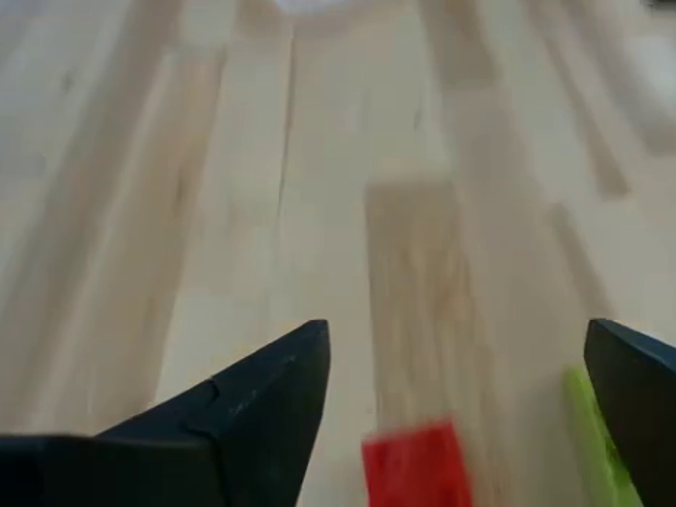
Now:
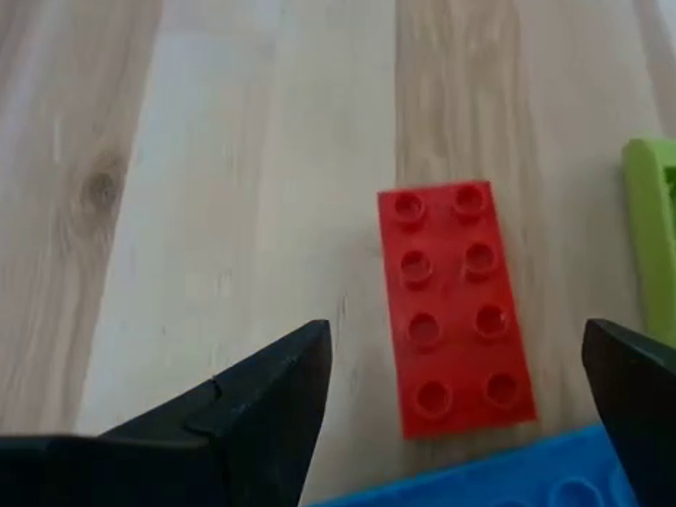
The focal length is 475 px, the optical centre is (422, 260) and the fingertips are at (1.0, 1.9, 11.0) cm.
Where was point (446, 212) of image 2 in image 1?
[417, 453]
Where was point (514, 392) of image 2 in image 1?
out of view
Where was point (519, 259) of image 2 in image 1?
[485, 480]
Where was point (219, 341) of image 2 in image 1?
out of view
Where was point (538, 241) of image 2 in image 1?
[500, 463]
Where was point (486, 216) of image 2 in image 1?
[451, 451]
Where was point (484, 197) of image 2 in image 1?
[447, 436]
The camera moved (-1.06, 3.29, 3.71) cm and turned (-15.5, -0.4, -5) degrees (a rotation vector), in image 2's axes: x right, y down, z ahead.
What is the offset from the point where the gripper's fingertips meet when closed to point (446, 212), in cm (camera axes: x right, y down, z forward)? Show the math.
Match in image 1: (417, 453)
Lens distortion: small
Corrected for the turn = (417, 453) rotated by (15.5, 0.4, 5) degrees = (410, 314)
Parallax in y = 314 - 212 = 102 px
Pixels from centre = 314 - 260 = 54 px
Depth = (focal length * move down - pixels from centre * move ahead) / parallax = (475 * 3.29 - 54 * 3.71) / 102 = (1562.75 - 200.34) / 102 = 1362.41 / 102 = 13.4 cm
Right of the camera = (x - centre x) * depth / focal length = (446 - 422) * 13.4 / 475 = 0.7 cm
Down from the camera = (y - centre y) * depth / focal length = (212 - 260) * 13.4 / 475 = -1.4 cm
Offset = (right, down, depth) - fingertips = (0.7, -1.4, 13.4) - (1.0, 1.9, 11.0) = (-0.3, -3.3, 2.4) cm
Would the fingertips close on that exact spot? no
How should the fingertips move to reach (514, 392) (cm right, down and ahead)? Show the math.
Match in image 1: out of view, so can't triangulate
Depth: about 11.3 cm
Right of the camera = (x - centre x) * depth / focal length = (514 - 422) * 11.3 / 475 = 2.2 cm
Down from the camera = (y - centre y) * depth / focal length = (392 - 260) * 11.3 / 475 = 3.1 cm
Offset = (right, down, depth) - fingertips = (2.2, 3.1, 11.3) - (1.0, 1.9, 11.0) = (1.2, 1.2, 0.3) cm
Would the fingertips close on that exact spot? maybe
